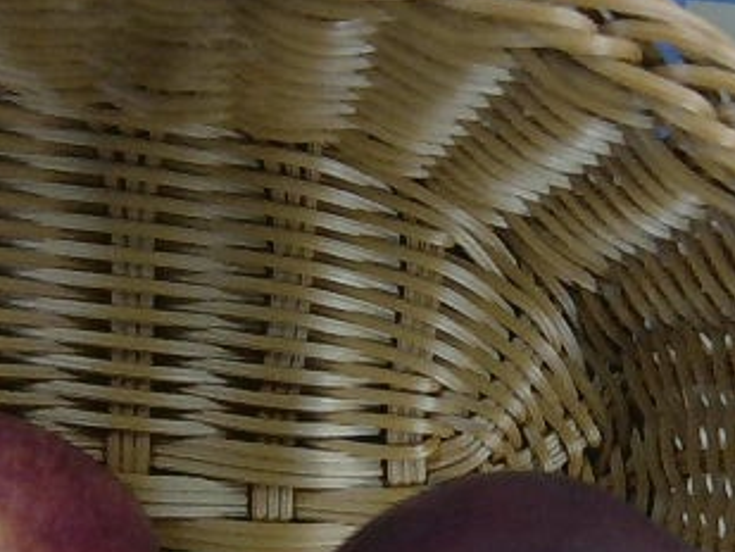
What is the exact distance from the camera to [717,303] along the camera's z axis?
8.32 inches

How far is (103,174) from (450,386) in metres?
0.083

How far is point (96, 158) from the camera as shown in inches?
8.88

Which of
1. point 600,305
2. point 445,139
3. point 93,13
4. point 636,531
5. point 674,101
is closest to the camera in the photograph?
point 636,531

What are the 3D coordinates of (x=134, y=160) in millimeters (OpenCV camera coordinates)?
(-46, -23, 226)

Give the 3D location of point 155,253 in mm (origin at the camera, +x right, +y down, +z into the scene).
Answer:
(-42, -4, 227)

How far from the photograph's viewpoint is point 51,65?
0.695 feet

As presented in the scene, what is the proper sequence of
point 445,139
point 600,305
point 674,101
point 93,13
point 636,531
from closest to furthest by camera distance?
point 636,531 → point 674,101 → point 93,13 → point 445,139 → point 600,305

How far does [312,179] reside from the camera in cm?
23.0

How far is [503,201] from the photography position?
0.228 m

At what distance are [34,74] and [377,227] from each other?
72 mm

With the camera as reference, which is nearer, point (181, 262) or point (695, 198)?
point (695, 198)

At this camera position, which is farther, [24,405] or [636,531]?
[24,405]

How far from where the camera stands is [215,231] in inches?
9.01

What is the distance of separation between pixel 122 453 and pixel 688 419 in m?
0.119

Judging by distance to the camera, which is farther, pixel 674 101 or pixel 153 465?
pixel 153 465

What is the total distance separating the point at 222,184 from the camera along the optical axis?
0.229 metres

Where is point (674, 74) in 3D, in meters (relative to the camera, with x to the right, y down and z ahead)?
(0.049, -0.032, 0.177)

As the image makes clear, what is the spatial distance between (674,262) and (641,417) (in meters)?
0.047

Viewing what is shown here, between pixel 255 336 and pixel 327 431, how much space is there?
25mm

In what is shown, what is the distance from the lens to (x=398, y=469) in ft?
0.770

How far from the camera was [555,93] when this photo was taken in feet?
0.618

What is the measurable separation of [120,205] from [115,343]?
1.09 inches
